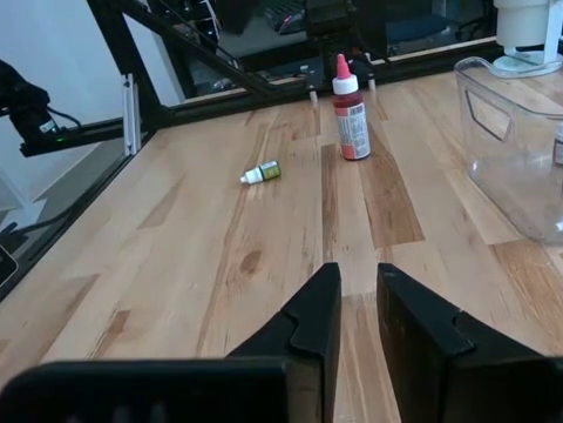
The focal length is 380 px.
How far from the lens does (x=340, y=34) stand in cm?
62.9

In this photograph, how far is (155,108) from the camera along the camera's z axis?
2.512ft

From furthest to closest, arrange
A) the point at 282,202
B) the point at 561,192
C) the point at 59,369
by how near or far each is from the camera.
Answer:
the point at 282,202 → the point at 561,192 → the point at 59,369

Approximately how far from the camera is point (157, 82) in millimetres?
938

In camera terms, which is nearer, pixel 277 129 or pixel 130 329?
pixel 130 329

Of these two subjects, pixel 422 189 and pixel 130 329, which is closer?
pixel 130 329

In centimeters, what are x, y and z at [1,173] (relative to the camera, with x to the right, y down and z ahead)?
(-168.4, -23.2, 247.4)

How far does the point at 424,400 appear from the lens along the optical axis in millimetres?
66

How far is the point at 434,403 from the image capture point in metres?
0.061

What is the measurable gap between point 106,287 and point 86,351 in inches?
2.98

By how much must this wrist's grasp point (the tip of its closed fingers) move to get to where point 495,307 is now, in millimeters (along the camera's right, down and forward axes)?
(119, 44, 129)

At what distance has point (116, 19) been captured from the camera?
68.4cm

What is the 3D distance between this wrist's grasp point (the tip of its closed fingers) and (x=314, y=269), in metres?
0.209

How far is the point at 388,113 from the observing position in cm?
56.0

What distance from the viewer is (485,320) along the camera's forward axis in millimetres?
231

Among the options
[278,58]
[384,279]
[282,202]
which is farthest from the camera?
[278,58]

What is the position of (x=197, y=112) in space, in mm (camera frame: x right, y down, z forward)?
(-161, -193, 760)

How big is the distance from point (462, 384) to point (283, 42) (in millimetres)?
1061

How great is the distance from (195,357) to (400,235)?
0.620 feet

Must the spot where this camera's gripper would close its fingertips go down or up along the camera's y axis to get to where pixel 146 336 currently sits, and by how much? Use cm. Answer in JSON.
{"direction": "down", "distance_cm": 7.7}

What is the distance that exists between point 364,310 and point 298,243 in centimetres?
10.4

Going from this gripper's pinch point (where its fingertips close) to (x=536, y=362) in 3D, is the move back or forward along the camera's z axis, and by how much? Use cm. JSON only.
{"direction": "back", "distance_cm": 7.2}

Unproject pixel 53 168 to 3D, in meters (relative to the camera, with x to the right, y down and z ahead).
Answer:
(-1.550, -0.294, 2.760)

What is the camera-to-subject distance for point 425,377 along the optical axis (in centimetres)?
6.4

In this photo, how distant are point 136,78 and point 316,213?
0.527 m

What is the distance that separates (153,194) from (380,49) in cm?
50.1

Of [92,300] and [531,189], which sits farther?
[92,300]
